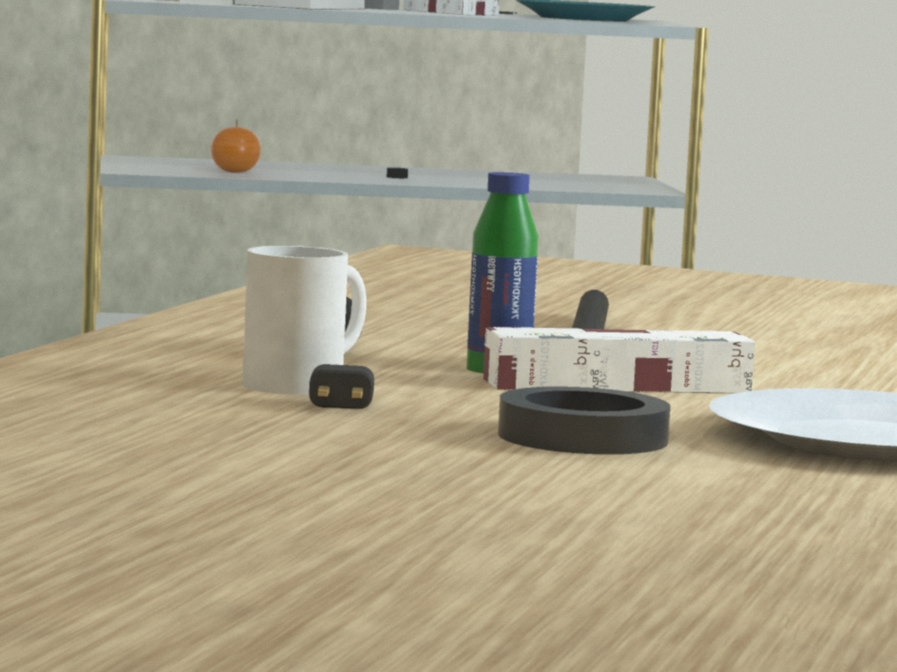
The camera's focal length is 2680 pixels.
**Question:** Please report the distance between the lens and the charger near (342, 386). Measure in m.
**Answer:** 1.76

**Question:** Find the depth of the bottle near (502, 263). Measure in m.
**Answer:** 1.92

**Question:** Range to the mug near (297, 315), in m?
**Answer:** 1.80

